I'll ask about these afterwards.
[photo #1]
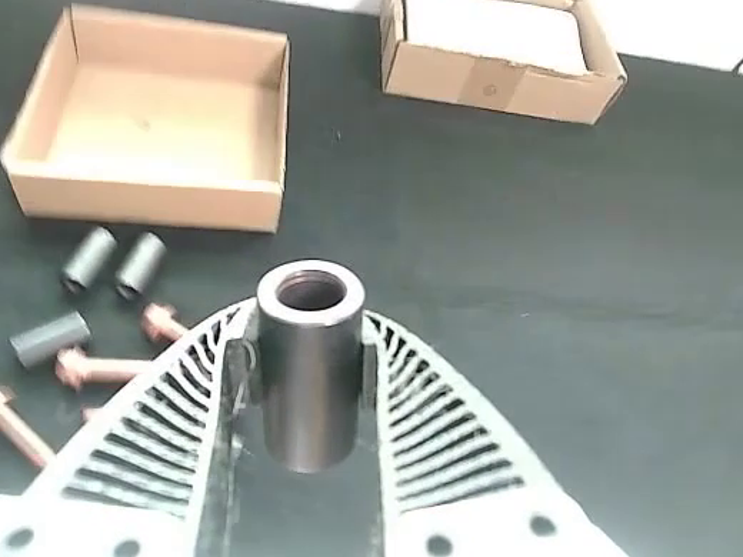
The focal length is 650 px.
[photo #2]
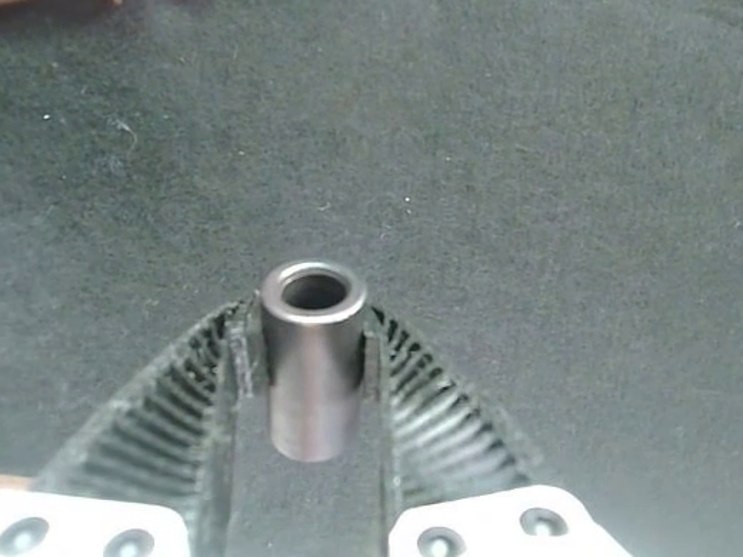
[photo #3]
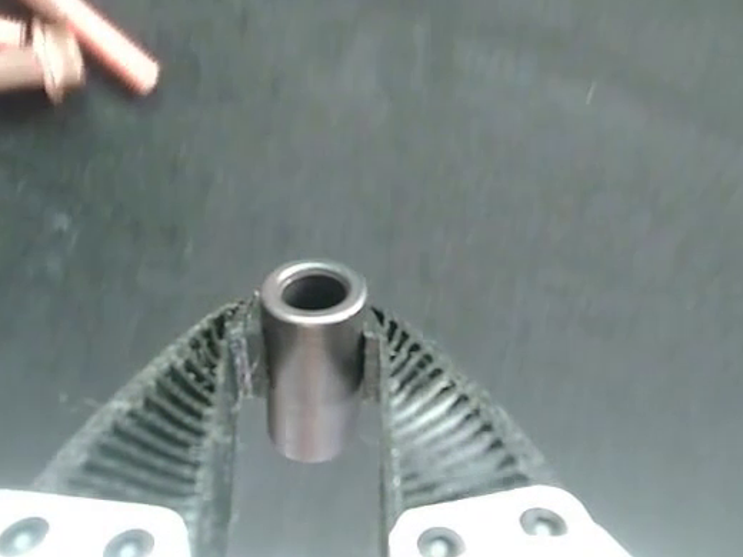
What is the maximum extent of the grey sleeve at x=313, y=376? 4.1 cm
